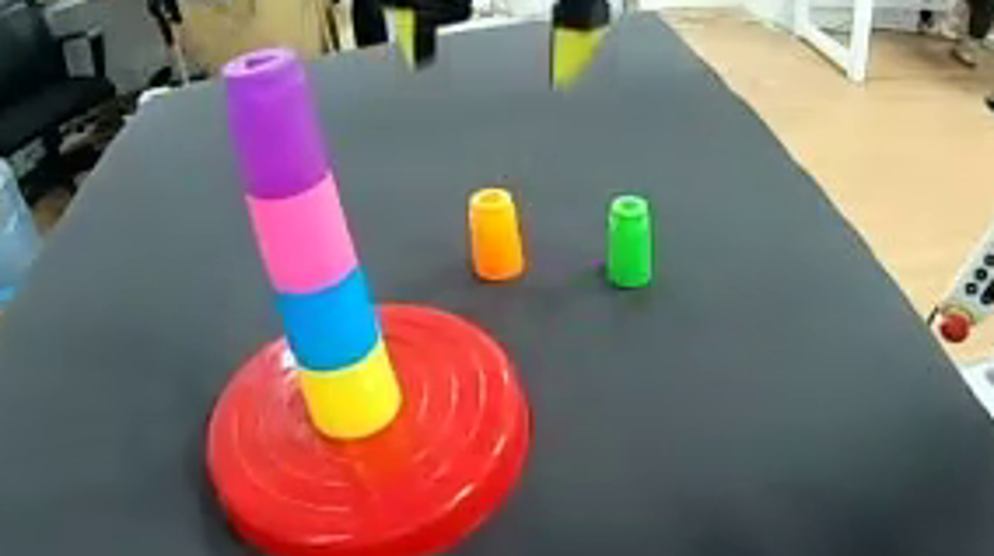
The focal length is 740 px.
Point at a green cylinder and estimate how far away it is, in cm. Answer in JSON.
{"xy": [631, 236], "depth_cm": 44.3}
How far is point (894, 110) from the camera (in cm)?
237.1
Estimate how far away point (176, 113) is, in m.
0.845
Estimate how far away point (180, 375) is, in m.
0.448
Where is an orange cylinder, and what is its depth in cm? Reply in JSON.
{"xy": [495, 229], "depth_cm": 46.6}
